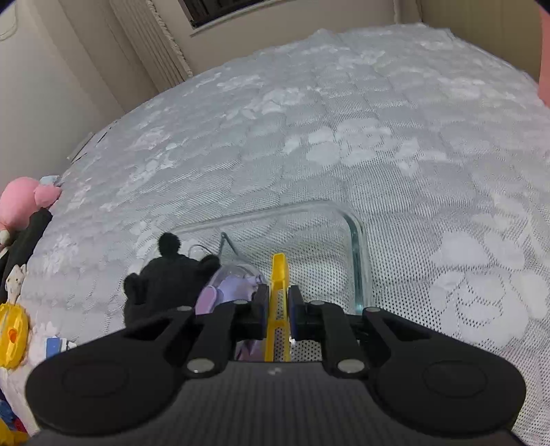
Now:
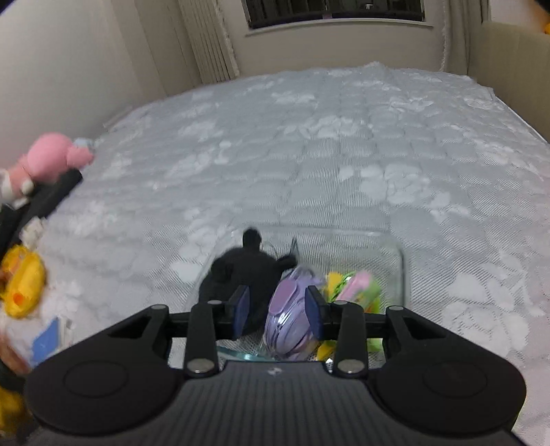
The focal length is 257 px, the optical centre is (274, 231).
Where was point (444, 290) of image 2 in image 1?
[429, 259]
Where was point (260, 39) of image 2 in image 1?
[206, 35]
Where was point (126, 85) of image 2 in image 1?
[82, 113]
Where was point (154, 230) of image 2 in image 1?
[109, 253]
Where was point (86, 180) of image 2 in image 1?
[54, 216]
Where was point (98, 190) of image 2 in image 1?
[64, 223]
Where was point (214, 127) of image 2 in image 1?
[162, 132]
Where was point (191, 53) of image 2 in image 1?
[142, 65]
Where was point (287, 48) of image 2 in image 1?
[235, 38]
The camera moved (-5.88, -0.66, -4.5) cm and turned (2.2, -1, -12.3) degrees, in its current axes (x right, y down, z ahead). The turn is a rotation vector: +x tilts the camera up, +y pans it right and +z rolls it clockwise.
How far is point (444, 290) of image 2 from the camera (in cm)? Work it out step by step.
Same point in image 1: (429, 259)
Lens distortion: too large to triangulate
Depth by eye ≈ 21.9 cm
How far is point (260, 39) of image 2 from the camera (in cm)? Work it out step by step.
Same point in image 1: (206, 35)
Lens distortion: too large to triangulate
Depth by eye ≈ 155.7 cm
